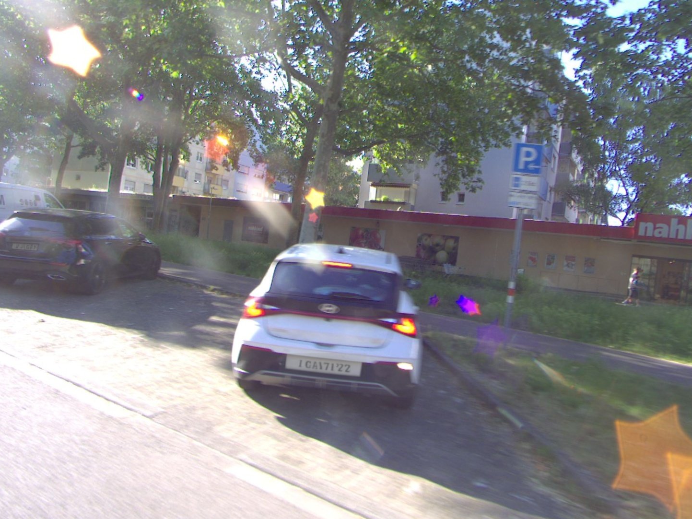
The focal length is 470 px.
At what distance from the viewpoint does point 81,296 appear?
28.7 feet

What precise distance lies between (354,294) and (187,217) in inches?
1779

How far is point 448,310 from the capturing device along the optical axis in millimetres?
11001

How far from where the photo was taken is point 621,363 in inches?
267

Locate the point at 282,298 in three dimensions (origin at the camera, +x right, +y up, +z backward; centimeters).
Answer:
(-56, -33, -422)

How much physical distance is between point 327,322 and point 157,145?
37190 mm

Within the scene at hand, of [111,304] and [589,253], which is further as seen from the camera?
[589,253]

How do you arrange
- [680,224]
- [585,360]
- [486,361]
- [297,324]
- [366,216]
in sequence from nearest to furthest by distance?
[297,324] < [486,361] < [585,360] < [680,224] < [366,216]

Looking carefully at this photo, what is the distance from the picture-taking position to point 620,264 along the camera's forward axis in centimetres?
2587

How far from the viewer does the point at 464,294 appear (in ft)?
44.2

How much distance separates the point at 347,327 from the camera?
4.18 metres

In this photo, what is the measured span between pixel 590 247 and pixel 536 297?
14308 millimetres

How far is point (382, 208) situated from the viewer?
35420 mm

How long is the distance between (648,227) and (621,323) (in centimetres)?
1658

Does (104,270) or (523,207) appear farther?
(104,270)

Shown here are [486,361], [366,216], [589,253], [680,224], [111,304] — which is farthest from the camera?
[366,216]

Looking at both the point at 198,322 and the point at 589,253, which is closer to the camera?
the point at 198,322

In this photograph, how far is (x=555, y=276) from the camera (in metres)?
27.7

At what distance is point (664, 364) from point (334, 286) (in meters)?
5.94

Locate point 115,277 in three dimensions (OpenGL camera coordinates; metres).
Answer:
(-4.52, -0.33, -9.57)

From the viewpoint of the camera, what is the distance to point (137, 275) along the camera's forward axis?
1088 centimetres

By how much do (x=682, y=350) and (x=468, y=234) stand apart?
23.1m

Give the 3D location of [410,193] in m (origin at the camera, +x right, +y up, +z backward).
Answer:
(4.92, 4.77, -35.49)
